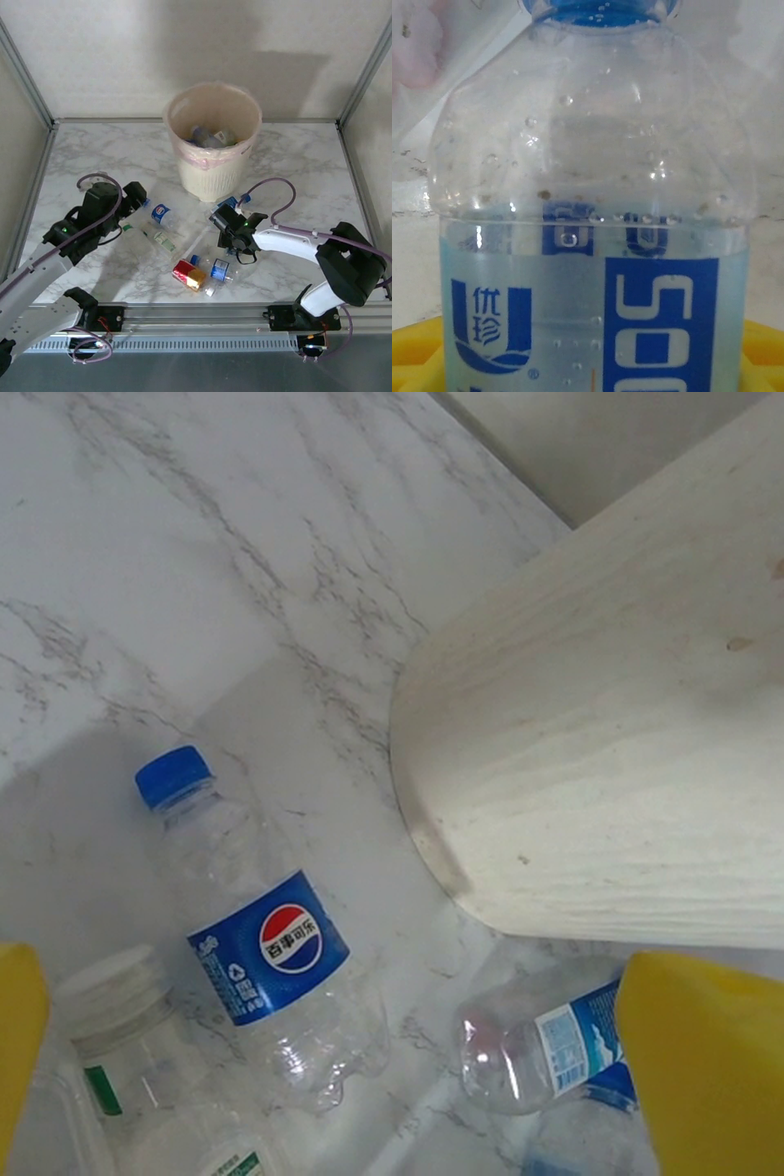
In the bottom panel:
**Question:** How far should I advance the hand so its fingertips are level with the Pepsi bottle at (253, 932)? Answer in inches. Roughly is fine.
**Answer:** 5 in

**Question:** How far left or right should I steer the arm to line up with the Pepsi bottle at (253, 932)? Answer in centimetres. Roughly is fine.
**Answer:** 3 cm left

